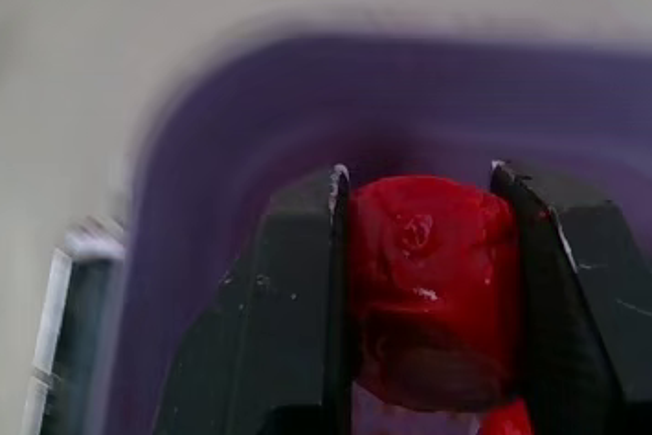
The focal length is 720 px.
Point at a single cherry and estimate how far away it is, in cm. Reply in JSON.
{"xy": [427, 268], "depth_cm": 7.9}
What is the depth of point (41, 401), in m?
0.128
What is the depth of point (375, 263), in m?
0.081
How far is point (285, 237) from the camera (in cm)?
7.4
